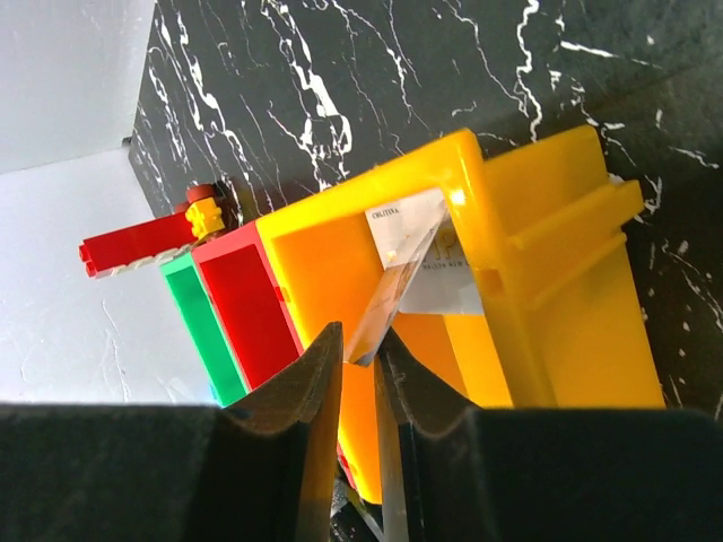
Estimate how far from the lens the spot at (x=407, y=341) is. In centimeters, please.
About 22.1 centimeters
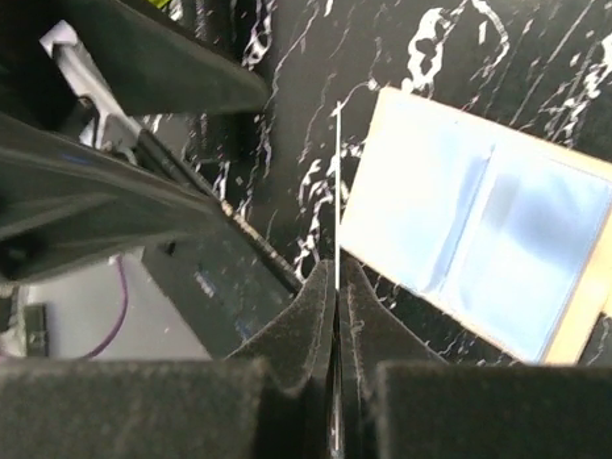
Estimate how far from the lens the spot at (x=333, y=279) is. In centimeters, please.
About 12.4 centimeters
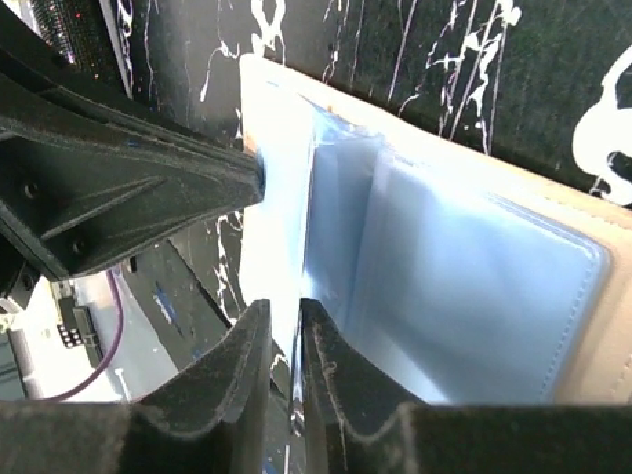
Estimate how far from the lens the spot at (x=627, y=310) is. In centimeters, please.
About 10.4 centimeters
